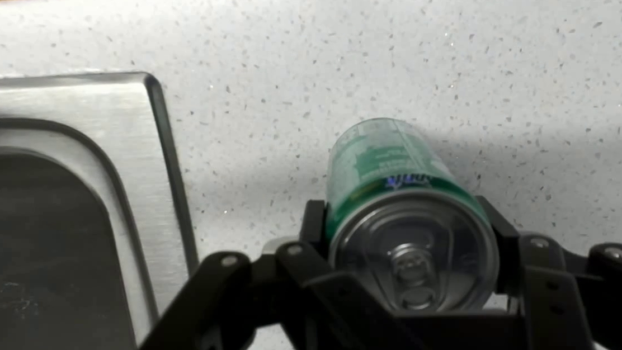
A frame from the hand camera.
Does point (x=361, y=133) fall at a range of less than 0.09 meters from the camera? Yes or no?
No.

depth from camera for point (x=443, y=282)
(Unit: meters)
0.133 meters, roughly.

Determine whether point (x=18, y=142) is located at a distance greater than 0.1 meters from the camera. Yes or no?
Yes.

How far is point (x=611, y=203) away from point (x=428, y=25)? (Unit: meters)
approx 0.152 meters

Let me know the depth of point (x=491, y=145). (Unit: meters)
Somewhere near 0.233 meters.

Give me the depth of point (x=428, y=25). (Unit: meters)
The depth is 0.218 meters.

